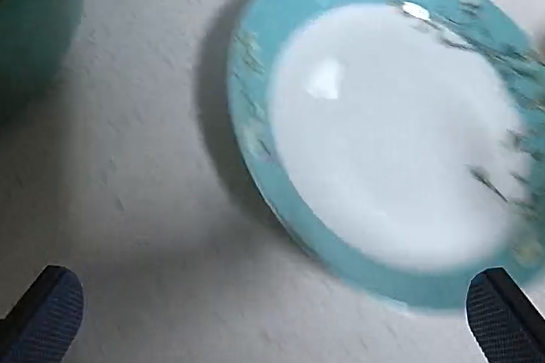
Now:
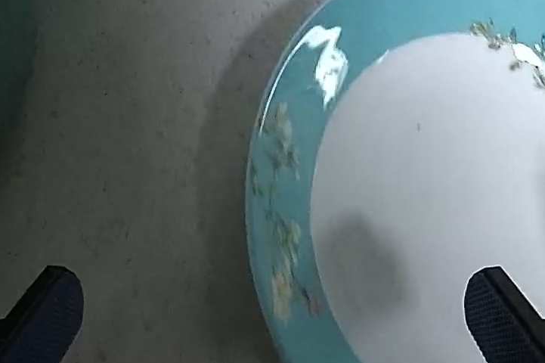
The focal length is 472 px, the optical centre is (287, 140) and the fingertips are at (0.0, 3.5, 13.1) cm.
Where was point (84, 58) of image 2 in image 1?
[111, 8]
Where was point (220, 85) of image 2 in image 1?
[209, 32]
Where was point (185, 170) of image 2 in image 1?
[183, 84]
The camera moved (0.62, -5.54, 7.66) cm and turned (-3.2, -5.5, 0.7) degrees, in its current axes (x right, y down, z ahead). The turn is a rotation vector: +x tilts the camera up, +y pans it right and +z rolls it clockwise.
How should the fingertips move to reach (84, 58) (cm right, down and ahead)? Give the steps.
Match in image 1: (111, 8)
Lens distortion: large, but it has little effect on this depth
Without the rotation = (111, 8) rotated by (3.2, 5.5, -0.7) degrees = (157, -14)
Shift in x = 157 - 84 = 73 px
Pixels from centre = 157 - 287 = -130 px
Depth = (focal length · move right - pixels from centre · move ahead) / shift = (472 · 0.62 - (-130) · 7.66) / 73 = (292.64 - (-995.8)) / 73 = 1288.44 / 73 = 17.6 cm
Right of the camera ≈ -8.2 cm
Down from the camera ≈ -3.3 cm
From the fingertips = (right, down, depth) - fingertips = (-8.2, -3.3, 17.6) - (0.0, 3.5, 13.1) = (-8.2, -6.8, 4.5) cm
Between the fingers? no
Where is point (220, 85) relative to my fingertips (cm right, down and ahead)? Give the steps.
Match in image 1: (209, 32)
Lens distortion: small
Without the rotation = (209, 32) rotated by (3.2, 5.5, -0.7) degrees = (253, 6)
Shift in y = 6 - 85 = -79 px
Pixels from centre = 6 - 140 = -134 px
Depth = (focal length · move down - pixels from centre · move ahead) / shift = (472 · (-5.54) - (-134) · 7.66) / (-79) = (-2614.88 - (-1026.44)) / (-79) = -1588.44 / (-79) = 20.1 cm
Right of the camera = (x - centre x) · depth / focal length = (220 - 287) · 20.1 / 472 = -2.9 cm
Down from the camera = (y - centre y) · depth / focal length = (85 - 140) · 20.1 / 472 = -2.3 cm
From the fingertips = (right, down, depth) - fingertips = (-2.9, -2.3, 20.1) - (0.0, 3.5, 13.1) = (-2.9, -5.8, 7.0) cm
Between the fingers? no
